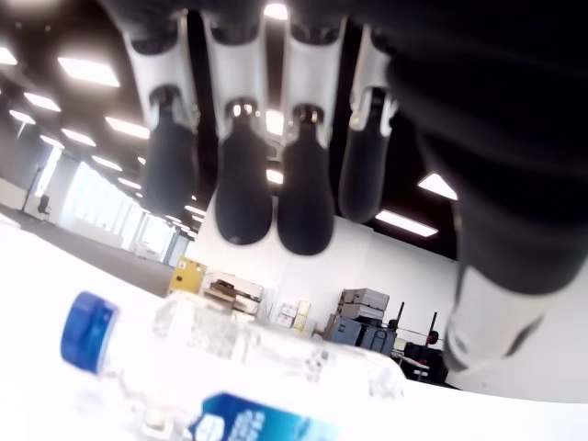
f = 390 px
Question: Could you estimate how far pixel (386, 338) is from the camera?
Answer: approximately 3.769 metres

